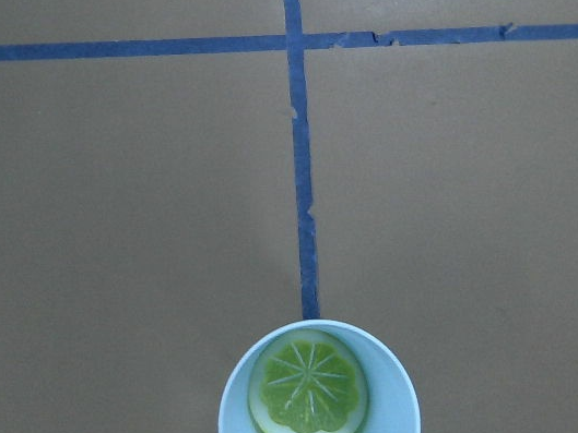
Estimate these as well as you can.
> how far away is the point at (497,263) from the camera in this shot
11.3 in
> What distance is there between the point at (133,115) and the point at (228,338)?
5.4 in
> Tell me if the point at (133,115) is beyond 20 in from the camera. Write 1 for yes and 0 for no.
0
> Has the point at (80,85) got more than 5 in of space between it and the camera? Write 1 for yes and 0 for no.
1
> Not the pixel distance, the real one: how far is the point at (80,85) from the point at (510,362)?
11.4 in
